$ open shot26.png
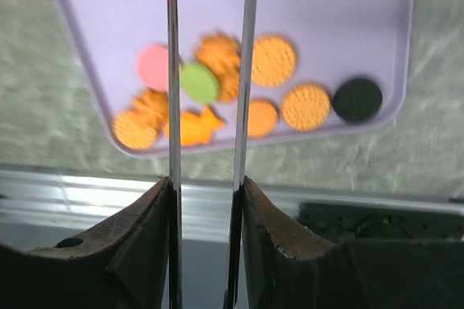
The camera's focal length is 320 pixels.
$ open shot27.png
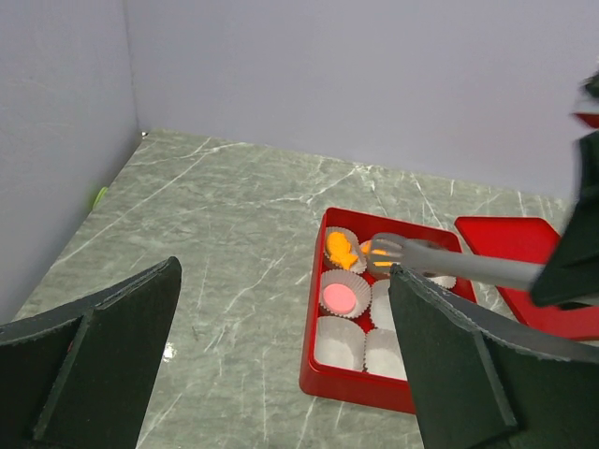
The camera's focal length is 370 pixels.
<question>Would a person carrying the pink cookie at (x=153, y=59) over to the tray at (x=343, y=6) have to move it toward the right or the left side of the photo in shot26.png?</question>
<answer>right</answer>
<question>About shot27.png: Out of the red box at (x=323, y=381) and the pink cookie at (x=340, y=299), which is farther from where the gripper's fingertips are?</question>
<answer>the pink cookie</answer>
